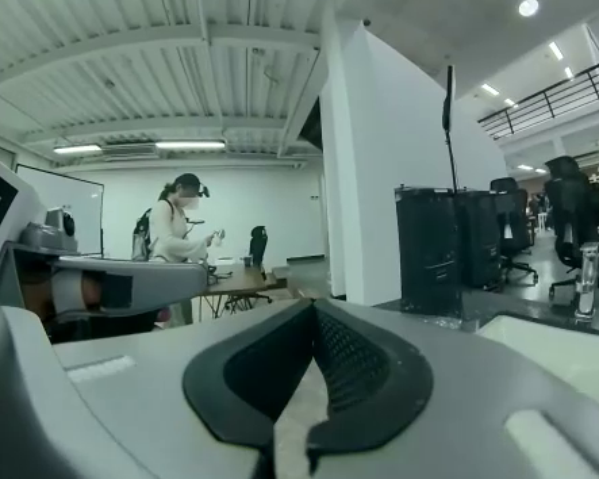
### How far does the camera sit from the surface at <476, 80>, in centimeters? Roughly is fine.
368

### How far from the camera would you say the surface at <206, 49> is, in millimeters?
1177

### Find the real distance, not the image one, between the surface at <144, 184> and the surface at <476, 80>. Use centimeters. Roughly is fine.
936

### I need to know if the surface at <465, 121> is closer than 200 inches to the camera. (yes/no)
yes

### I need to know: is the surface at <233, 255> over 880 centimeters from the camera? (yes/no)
no

